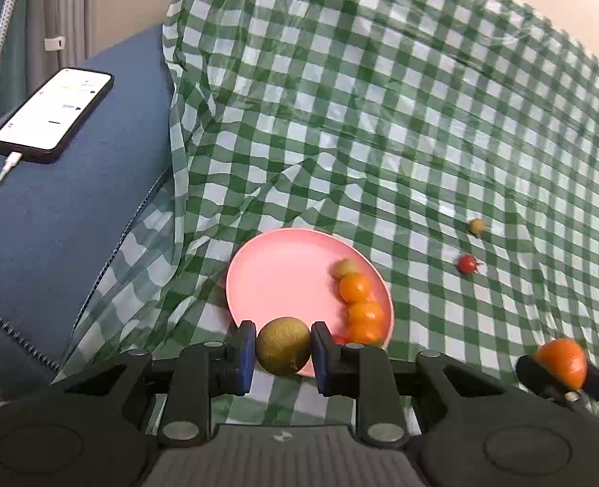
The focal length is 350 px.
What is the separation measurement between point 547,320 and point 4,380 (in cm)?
72.2

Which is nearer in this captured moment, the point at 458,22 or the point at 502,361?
the point at 502,361

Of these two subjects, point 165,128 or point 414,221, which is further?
point 414,221

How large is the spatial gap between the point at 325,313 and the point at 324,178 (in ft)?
0.823

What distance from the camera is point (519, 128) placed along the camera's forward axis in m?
0.608

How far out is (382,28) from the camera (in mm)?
539

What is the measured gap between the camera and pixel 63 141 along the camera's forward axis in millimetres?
242

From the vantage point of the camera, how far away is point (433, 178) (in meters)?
0.618

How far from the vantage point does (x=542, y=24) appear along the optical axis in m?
0.500

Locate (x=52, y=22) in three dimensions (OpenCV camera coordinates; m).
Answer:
(-0.525, -0.480, 0.488)

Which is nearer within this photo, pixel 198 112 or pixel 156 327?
pixel 156 327

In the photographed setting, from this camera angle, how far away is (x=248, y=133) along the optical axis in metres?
0.555

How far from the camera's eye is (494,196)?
2.021 feet

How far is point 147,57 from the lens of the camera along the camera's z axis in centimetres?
40.1

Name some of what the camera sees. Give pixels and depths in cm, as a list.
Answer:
- small yellow-brown fruit [476, 226]: 57.1 cm
- green-and-white checked cloth [388, 120]: 60.6 cm
- blue cushion [37, 223]: 21.2 cm
- round brownish-green fruit [284, 345]: 12.6 cm
- phone [54, 115]: 25.1 cm
- pink plate [281, 274]: 41.1 cm

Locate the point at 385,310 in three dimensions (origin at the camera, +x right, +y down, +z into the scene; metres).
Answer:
(0.102, 0.079, 0.399)

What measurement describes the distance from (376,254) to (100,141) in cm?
38.3

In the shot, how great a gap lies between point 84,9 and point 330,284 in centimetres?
94.4
